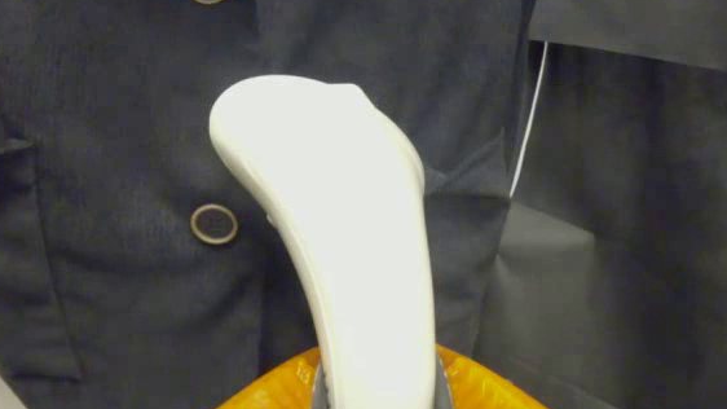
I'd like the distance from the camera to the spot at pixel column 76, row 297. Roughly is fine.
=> Around 17cm.
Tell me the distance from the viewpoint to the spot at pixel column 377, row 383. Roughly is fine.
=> Around 11cm.
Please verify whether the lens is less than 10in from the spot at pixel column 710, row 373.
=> No.
